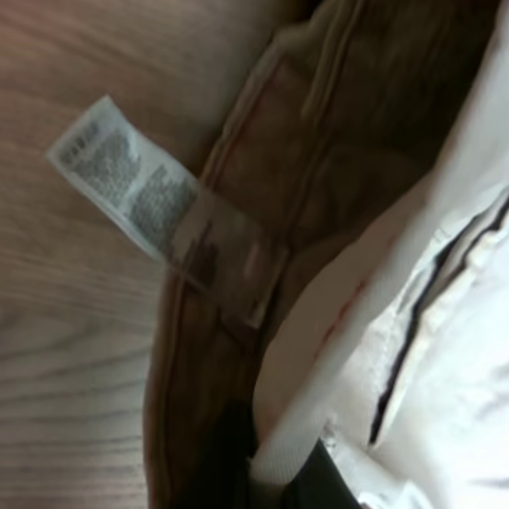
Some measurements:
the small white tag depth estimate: 18.2 centimeters.
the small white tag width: 3.4 centimeters.
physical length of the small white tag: 9.8 centimeters.
